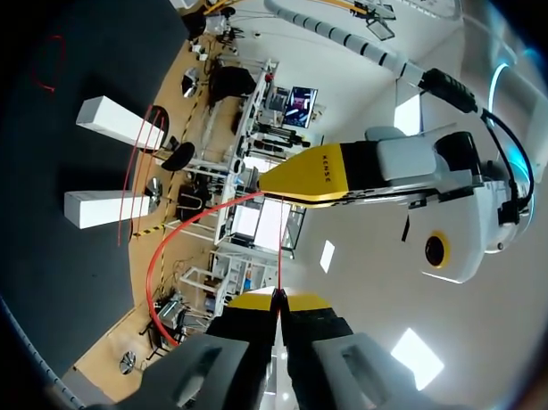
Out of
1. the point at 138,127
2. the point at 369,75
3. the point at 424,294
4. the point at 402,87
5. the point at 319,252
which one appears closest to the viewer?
the point at 138,127

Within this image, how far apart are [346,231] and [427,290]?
212.0 centimetres

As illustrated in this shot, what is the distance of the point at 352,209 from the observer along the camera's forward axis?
3.178 metres

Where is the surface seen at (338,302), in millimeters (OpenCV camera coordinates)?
(1026, 1562, 2589)

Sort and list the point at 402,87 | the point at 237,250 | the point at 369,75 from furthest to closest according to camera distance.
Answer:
1. the point at 237,250
2. the point at 369,75
3. the point at 402,87

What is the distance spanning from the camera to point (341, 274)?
284.3cm

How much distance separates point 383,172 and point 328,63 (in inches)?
128.66

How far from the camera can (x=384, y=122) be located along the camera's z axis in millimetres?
2455

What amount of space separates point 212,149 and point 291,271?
3618mm

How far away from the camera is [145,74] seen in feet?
1.240

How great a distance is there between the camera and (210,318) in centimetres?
238.4

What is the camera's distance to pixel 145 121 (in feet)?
1.277

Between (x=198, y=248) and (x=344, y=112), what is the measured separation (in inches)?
176.30

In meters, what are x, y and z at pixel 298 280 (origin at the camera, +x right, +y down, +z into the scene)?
(0.658, 2.048, 4.797)

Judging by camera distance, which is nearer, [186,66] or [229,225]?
[186,66]

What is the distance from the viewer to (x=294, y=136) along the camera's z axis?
399.8cm

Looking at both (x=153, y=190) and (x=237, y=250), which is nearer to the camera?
(x=153, y=190)

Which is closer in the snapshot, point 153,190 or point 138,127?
point 138,127

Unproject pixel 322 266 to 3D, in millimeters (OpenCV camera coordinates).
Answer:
(1053, 1349, 3843)

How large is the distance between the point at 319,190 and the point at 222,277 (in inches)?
157.26

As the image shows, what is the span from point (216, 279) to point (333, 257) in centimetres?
297.1

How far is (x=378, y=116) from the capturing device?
8.717 feet

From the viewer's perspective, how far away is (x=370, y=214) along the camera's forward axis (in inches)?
96.88
